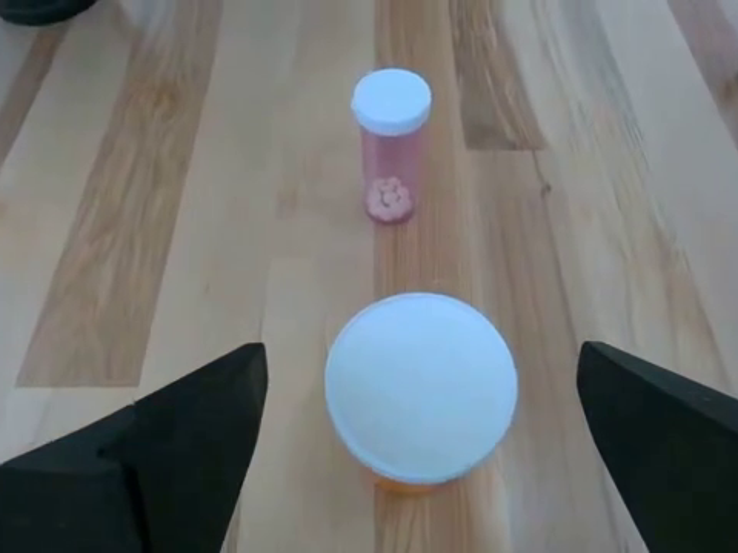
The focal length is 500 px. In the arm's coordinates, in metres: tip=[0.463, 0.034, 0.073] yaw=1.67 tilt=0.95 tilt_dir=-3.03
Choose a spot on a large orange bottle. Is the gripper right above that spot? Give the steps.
Large orange bottle: at (420, 394)
Where the gripper would land: (422, 378)
Offset right in the image ~ 0.000 m
Offset up in the image ~ -0.003 m
Image right, in the arm's axes = (cos(yaw), sin(yaw)) = (cos(1.67), sin(1.67)) = (-0.099, 0.995)
Image up, in the arm's axes = (-sin(yaw), cos(yaw)) = (-0.995, -0.099)
Move = offset right * image right + offset up * image up = 0.000 * (-0.099, 0.995) + (-0.003) * (-0.995, -0.099) = (0.003, 0.000) m
Target = tip + move = (0.463, 0.034) + (0.003, 0.000) = (0.466, 0.034) m
Distance to move = sqrt(0.003**2 + 0.000**2) = 0.003 m
Lined up (within 0.02 m)? 0.003 < 0.02, so yes
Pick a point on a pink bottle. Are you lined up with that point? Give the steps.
Pink bottle: at (391, 146)
Where the gripper would land: (422, 378)
Offset right in the image ~ -0.005 m
Offset up in the image ~ 0.091 m
Image right, in the arm's axes = (cos(yaw), sin(yaw)) = (cos(1.67), sin(1.67)) = (-0.099, 0.995)
Image up, in the arm's axes = (-sin(yaw), cos(yaw)) = (-0.995, -0.099)
Move = offset right * image right + offset up * image up = -0.005 * (-0.099, 0.995) + 0.091 * (-0.995, -0.099) = (-0.090, -0.014) m
Target = tip + move = (0.463, 0.034) + (-0.090, -0.014) = (0.373, 0.020) m
Distance to move = sqrt((-0.090)**2 + (-0.014)**2) = 0.091 m
Lined up (within 0.02 m)? 0.091 >= 0.02, so no
